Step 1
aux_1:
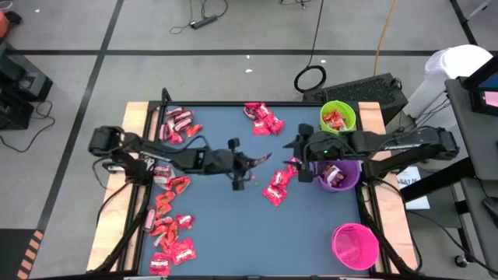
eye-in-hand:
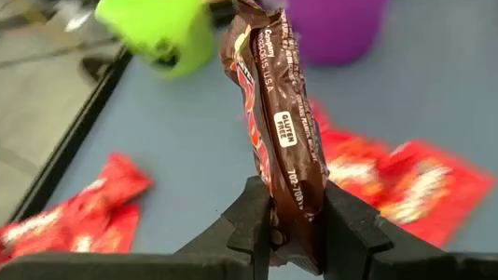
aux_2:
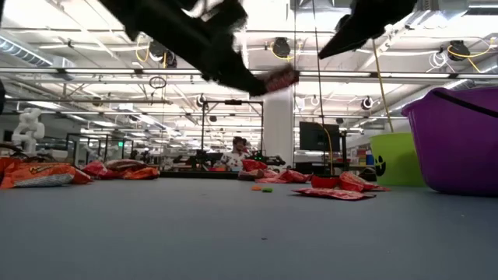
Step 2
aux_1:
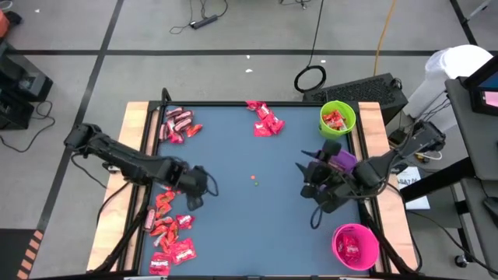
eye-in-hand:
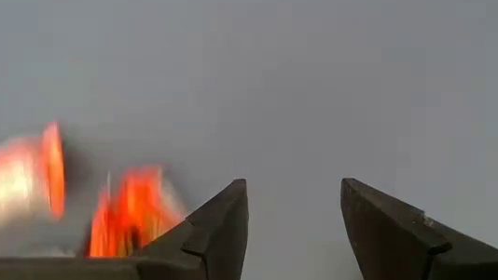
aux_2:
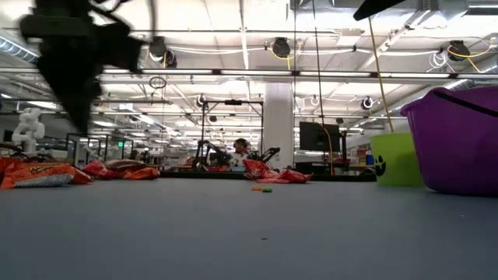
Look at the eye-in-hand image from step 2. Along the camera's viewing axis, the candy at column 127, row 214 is 15.9 centimeters out.
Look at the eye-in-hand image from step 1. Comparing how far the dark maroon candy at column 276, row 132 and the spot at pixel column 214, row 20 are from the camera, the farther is the spot at pixel column 214, row 20.
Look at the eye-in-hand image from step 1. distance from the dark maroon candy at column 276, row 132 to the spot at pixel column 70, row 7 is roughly 386.8 centimeters
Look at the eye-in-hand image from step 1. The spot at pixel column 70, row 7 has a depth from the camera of 320.3 centimeters.
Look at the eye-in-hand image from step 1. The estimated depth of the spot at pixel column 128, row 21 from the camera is 38.7 centimeters.
